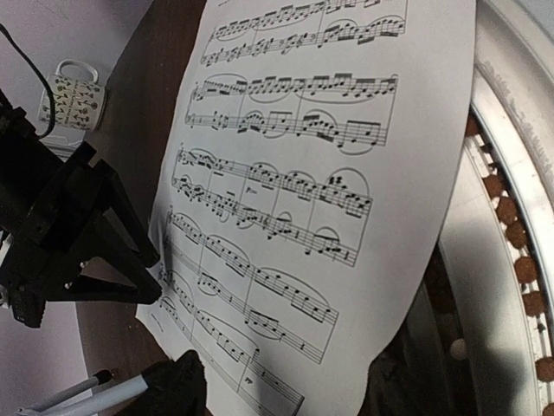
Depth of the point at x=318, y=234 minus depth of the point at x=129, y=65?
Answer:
-23.3 centimetres
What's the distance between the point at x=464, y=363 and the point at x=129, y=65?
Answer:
48.2 centimetres
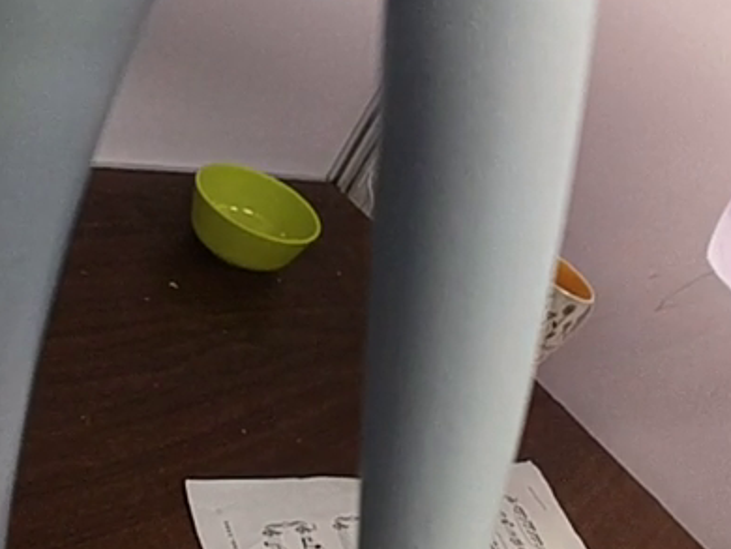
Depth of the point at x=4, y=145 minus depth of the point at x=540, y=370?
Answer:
-65.6 centimetres
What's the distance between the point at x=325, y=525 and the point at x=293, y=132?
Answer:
49.2 centimetres
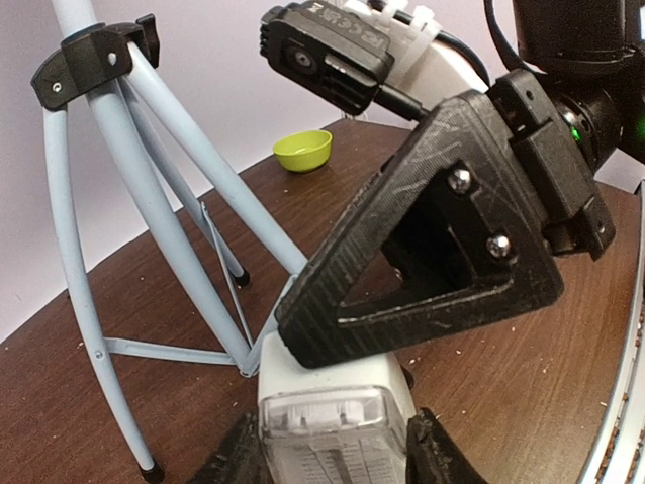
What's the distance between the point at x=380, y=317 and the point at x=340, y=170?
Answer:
54.5 centimetres
